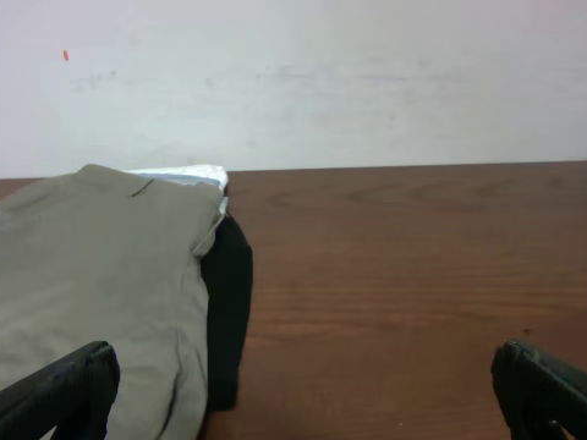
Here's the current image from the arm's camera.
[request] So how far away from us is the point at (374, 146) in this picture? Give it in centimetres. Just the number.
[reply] 63.0
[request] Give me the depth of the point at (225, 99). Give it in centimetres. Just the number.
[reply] 56.4
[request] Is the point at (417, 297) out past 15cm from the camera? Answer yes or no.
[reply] Yes.
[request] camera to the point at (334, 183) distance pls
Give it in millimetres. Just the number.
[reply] 585
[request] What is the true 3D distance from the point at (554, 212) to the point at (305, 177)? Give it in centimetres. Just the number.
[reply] 35.2
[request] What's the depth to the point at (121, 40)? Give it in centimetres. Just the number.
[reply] 51.3
